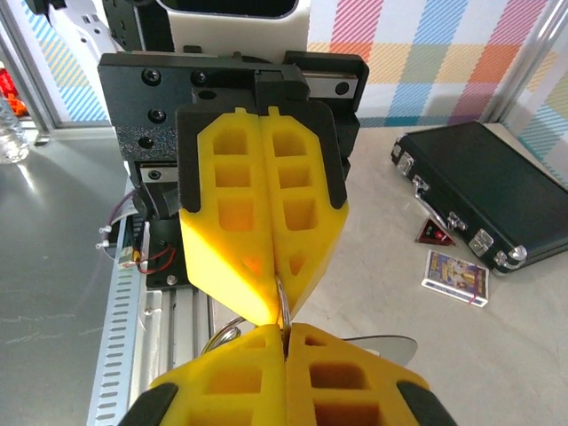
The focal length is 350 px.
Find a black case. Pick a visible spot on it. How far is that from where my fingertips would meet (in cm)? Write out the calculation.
Where the fingertips would meet: pixel (285, 345), depth ≈ 9.3 cm
Black case: pixel (474, 182), depth ≈ 57.4 cm
Forward = object depth − fingertip depth = 57.4 − 9.3 = 48.1 cm
Right of the fingertips ≈ 32.1 cm
Down from the fingertips ≈ -8.8 cm
Total distance = √(forward² + right² + down²) = √(48.1² + 32.1² + (-8.8)²) = 58.5 cm
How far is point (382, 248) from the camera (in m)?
0.56
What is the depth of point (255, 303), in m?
0.10
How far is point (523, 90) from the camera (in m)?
0.81
